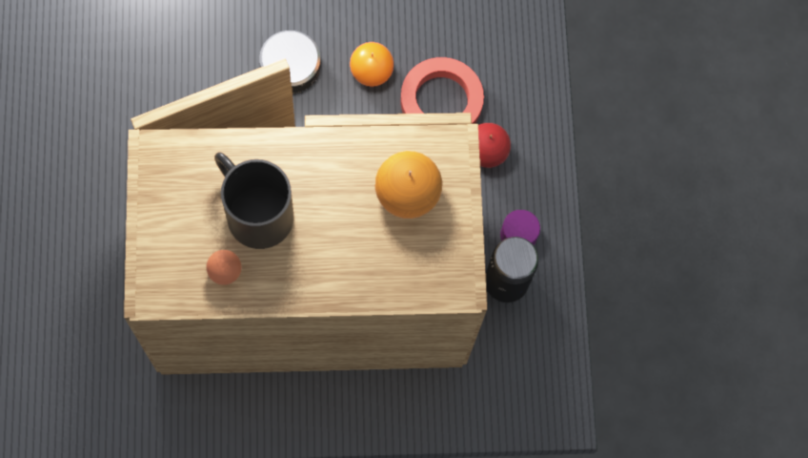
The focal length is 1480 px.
Looking through the camera, the jar near [511, 269] is about 1.9 m away.
The mug near [256, 201] and the ball near [223, 267] are 0.1 m apart.
Along the camera's viewing axis, pixel [680, 281] is 2.9 m out.
